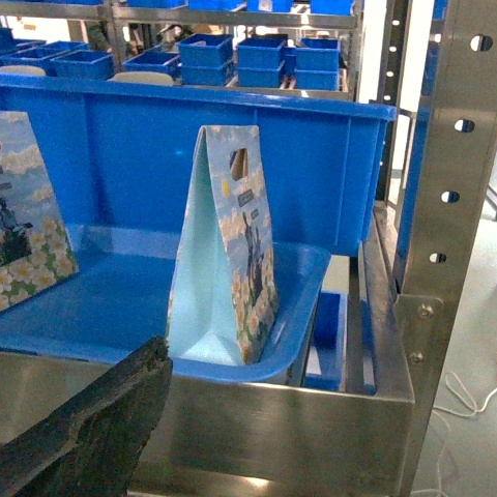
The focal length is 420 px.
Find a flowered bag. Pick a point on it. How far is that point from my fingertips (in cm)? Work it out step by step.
Where the fingertips would meet: pixel (343, 352), depth ≈ 10.1 cm
Flowered bag: pixel (20, 254), depth ≈ 34.3 cm
Forward = object depth − fingertip depth = 34.3 − 10.1 = 24.2 cm
Right of the fingertips ≈ -24.5 cm
Down from the fingertips ≈ -2.6 cm
Total distance = √(forward² + right² + down²) = √(24.2² + (-24.5)² + (-2.6)²) = 34.5 cm
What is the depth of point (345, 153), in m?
0.443
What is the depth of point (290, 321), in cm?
29.8
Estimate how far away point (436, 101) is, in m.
0.275
